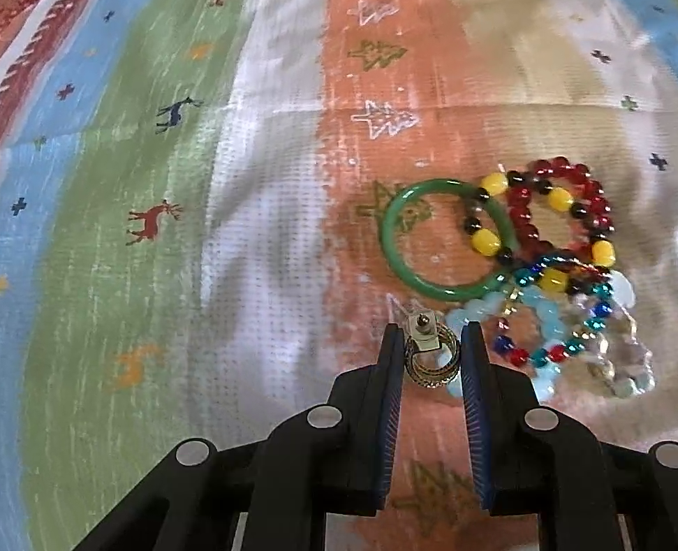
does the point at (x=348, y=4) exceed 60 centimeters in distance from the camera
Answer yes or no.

No.

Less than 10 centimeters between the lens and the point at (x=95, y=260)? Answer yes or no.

No.

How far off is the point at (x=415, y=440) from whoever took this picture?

Approx. 18.2 centimeters.

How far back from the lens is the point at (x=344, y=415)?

Approx. 8.4 centimeters.

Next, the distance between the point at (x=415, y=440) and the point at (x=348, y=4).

Approx. 33.4 centimeters.

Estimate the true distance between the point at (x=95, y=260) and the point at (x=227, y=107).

Approx. 13.2 centimeters.

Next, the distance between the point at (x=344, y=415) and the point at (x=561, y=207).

Approx. 19.1 centimeters.

